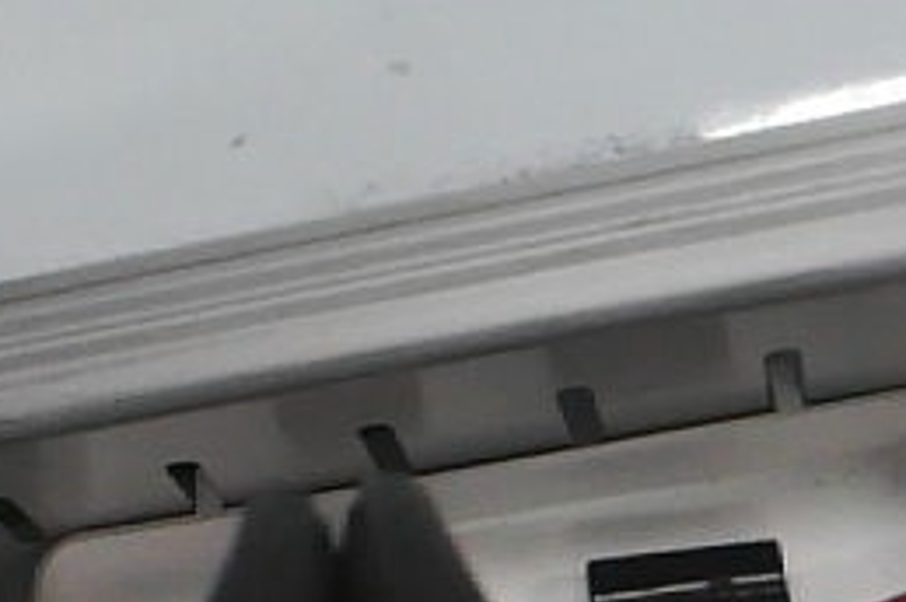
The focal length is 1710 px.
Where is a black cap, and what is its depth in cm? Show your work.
Pixel: (645, 593)
Edges: (593, 600), (784, 578)
Size in the image = √((784 - 593)² + (600 - 578)²) = 192 px
Actual size ≈ 3.7 cm
Depth = focal length · actual size / size in the image = 1710 · 3.7 / 192 = 33.0 cm
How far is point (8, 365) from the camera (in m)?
0.217
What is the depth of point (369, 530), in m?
0.105
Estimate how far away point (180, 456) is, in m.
0.344
